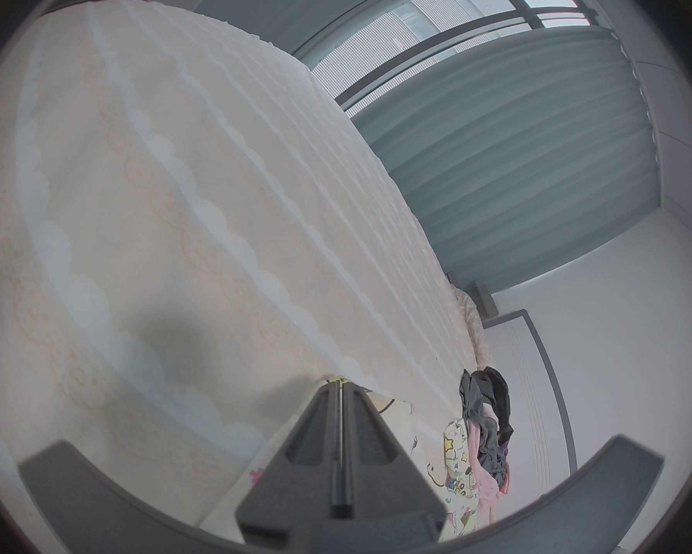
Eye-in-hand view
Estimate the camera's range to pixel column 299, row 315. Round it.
Roughly 12 centimetres

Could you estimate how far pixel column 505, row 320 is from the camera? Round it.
Roughly 123 centimetres

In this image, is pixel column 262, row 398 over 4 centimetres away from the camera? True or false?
True

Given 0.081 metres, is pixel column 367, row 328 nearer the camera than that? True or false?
False

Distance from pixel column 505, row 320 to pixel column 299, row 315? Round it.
Roughly 166 centimetres

